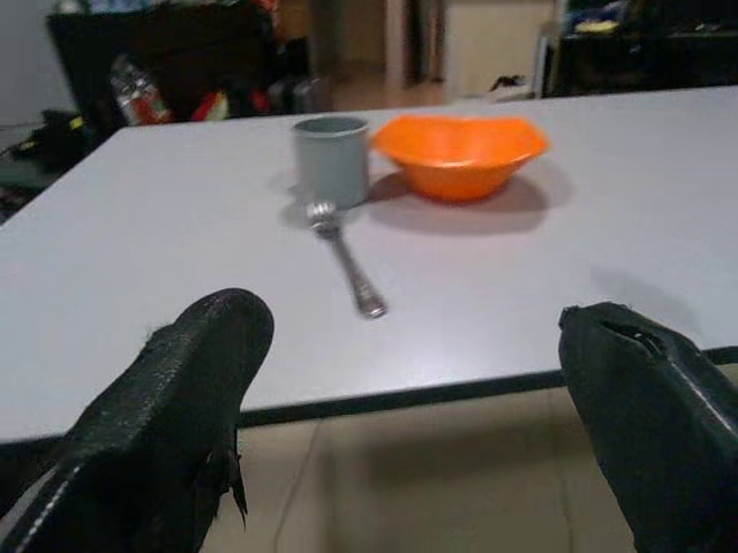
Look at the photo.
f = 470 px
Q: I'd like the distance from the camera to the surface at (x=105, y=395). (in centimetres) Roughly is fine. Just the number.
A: 6
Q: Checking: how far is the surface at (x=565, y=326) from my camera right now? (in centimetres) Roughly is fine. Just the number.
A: 10
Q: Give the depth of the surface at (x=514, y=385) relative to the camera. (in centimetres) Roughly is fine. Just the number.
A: 27
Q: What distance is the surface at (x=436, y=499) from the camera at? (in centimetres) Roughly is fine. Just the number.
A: 88
